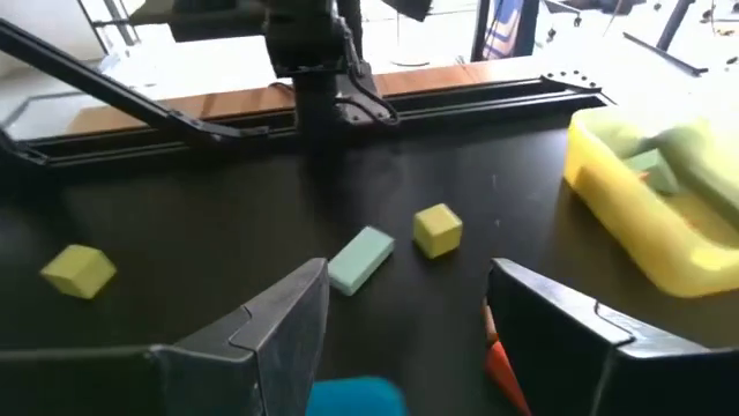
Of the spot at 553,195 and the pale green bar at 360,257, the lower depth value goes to the pale green bar at 360,257.
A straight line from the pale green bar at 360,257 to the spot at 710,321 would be 269 millimetres long.
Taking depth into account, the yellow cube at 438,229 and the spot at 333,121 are 205 millimetres apart.
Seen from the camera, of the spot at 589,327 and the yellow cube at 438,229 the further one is the yellow cube at 438,229.
